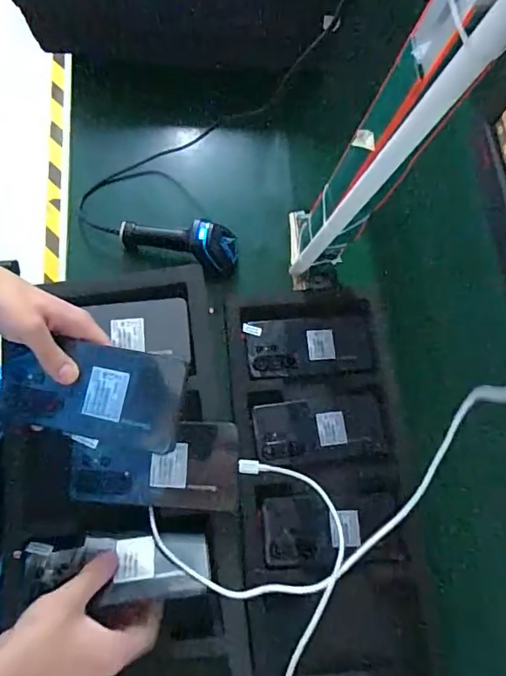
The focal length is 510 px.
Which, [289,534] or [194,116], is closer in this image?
[289,534]

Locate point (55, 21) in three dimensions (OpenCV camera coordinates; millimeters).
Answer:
(-311, -497, 710)

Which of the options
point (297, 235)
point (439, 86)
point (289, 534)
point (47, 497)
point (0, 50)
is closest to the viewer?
point (439, 86)

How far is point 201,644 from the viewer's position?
0.500 metres

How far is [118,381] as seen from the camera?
1.416ft

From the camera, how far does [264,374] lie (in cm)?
71.6

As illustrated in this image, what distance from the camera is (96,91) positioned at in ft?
2.656

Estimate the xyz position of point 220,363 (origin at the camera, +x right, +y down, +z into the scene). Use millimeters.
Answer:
(-43, 27, 622)

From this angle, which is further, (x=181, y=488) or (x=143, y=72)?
(x=143, y=72)

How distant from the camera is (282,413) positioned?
0.715 meters

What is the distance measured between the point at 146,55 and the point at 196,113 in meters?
0.131

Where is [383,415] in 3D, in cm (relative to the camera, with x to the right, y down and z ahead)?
(16.9, 9.6, 71.5)

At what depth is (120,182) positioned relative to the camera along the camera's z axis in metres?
0.759

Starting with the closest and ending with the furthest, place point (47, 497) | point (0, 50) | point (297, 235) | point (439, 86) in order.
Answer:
point (439, 86)
point (47, 497)
point (297, 235)
point (0, 50)

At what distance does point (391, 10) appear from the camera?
67.2 cm

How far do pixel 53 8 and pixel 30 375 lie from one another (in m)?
0.599

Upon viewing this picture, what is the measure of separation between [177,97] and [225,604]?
0.744 m

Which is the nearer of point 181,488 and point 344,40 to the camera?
point 181,488

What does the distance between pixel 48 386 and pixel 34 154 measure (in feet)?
4.459

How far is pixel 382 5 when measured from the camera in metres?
0.671

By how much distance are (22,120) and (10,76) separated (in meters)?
0.170

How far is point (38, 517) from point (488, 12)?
1.783ft

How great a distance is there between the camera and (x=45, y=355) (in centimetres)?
42.3
